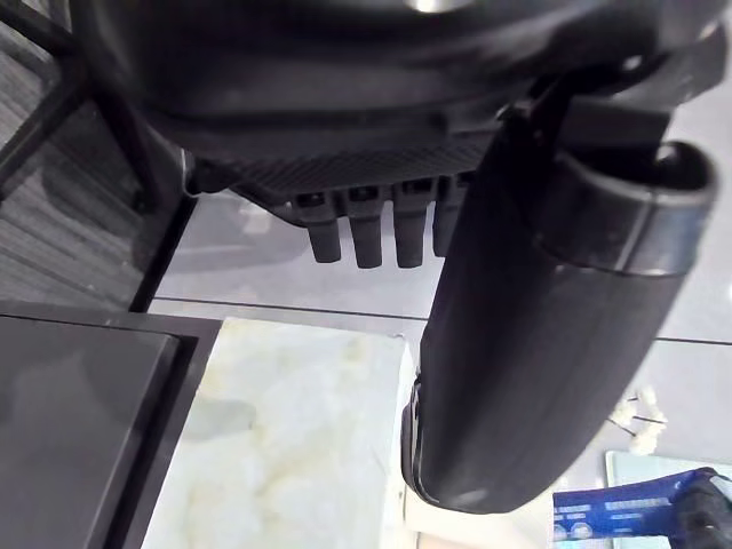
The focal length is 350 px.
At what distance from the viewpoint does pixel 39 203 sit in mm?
656

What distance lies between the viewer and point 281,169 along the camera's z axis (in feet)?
0.266

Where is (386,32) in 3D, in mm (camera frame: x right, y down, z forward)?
(0, -29, 39)

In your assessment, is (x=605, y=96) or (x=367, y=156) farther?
(x=367, y=156)

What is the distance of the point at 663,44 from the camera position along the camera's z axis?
0.134 ft

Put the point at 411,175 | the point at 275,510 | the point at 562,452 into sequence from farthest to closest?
the point at 275,510, the point at 411,175, the point at 562,452

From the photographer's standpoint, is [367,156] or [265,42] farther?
[367,156]

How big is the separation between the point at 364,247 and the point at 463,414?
0.111 meters

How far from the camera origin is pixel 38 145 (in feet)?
1.999

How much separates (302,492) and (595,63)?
244 mm

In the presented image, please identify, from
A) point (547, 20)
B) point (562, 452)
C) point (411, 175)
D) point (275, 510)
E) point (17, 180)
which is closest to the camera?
point (547, 20)

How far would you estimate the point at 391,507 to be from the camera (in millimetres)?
229

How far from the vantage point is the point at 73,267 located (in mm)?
721

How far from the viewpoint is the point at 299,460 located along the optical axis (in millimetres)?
223

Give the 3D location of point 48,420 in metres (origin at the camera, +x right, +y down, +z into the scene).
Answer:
(-0.249, 0.098, 0.252)

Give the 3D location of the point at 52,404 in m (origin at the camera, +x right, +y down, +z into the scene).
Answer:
(-0.252, 0.088, 0.257)

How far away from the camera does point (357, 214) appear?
139 millimetres

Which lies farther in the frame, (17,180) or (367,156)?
(17,180)

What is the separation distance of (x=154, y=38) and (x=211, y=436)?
9.97 inches

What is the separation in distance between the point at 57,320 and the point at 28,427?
3.43 inches

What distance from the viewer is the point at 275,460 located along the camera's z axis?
225mm

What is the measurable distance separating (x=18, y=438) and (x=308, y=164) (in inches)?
13.21

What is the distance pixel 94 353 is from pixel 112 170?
717mm
